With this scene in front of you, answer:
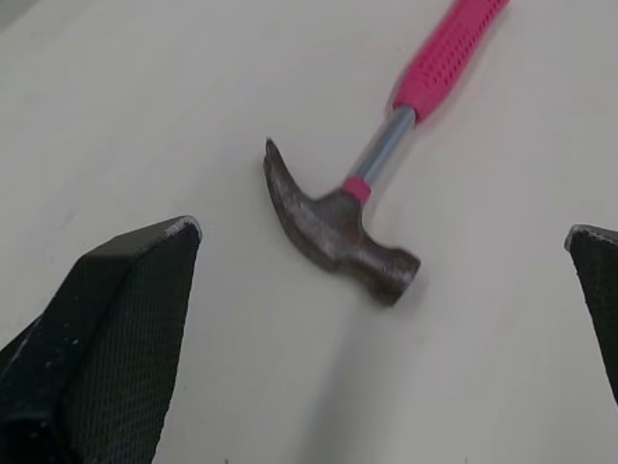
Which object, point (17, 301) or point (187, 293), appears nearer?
point (187, 293)

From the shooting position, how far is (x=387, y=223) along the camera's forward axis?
19.9 centimetres

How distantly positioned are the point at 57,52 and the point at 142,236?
0.159 meters

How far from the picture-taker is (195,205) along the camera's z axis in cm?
19.3

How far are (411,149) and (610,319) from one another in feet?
0.450

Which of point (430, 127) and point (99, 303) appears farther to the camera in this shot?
point (430, 127)

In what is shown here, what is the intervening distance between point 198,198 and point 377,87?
9.0 centimetres

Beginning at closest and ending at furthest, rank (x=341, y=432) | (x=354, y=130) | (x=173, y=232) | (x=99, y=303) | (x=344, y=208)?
1. (x=99, y=303)
2. (x=173, y=232)
3. (x=341, y=432)
4. (x=344, y=208)
5. (x=354, y=130)

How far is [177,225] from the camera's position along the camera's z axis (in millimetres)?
93

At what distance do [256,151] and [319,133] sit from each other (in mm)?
26

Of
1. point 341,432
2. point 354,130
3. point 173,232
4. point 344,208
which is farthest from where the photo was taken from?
point 354,130

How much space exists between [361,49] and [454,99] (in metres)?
0.046

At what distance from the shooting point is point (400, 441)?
16.9 cm

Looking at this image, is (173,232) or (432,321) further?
(432,321)

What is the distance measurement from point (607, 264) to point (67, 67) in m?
0.198

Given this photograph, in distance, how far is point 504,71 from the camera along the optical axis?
241 mm

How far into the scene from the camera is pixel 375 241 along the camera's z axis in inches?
7.67

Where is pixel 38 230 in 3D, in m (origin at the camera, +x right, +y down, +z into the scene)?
(-0.087, -0.001, 0.182)

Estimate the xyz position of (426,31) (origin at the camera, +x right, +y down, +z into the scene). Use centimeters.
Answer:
(5.4, -9.3, 24.4)

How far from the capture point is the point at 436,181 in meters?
0.210

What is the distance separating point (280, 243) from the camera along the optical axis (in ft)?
0.630

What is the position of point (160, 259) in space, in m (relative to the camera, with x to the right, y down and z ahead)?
(-0.022, 0.004, 0.083)

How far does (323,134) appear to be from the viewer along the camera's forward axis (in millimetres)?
212
